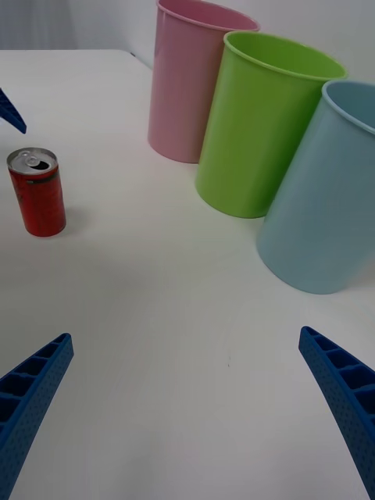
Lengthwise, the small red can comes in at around 10.6 cm.
